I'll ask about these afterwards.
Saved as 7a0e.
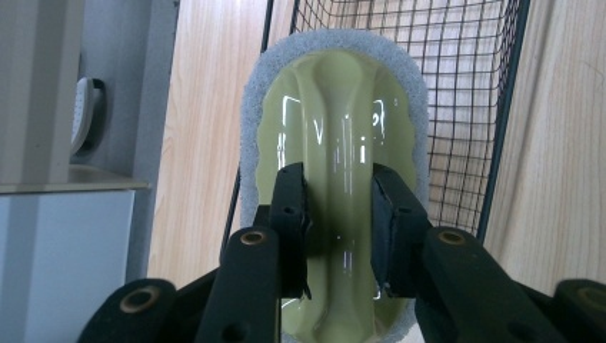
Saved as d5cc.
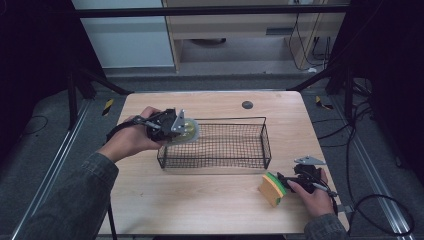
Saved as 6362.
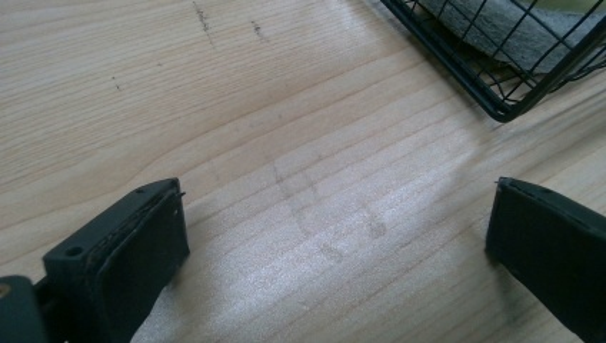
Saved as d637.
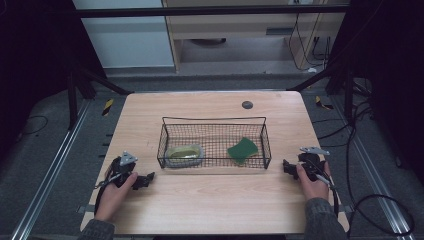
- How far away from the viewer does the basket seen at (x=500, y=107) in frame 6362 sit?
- The basket seen at (x=500, y=107) in frame 6362 sits about 11.0 centimeters away.
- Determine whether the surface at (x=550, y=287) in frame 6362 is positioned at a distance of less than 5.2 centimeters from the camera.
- No.
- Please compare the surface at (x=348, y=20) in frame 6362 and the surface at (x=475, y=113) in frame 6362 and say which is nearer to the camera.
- The surface at (x=475, y=113) in frame 6362 is in front.
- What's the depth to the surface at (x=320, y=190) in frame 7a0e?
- The surface at (x=320, y=190) in frame 7a0e sits about 9.2 centimeters away.
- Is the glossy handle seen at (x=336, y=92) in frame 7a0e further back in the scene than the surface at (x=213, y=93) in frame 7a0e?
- No.
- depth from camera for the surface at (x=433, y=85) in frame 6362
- 12.6 centimeters, roughly.
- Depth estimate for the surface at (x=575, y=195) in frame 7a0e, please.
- 20.7 centimeters or so.
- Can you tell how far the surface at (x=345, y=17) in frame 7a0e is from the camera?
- Maybe 29.2 centimeters.
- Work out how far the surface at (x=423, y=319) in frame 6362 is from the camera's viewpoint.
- Looks like 8.8 centimeters.
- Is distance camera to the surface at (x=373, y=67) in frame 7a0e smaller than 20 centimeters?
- Yes.
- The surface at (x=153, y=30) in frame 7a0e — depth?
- Approximately 131.4 centimeters.
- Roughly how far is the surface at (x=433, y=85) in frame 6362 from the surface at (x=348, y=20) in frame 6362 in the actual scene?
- That's roughly 5.1 centimeters.
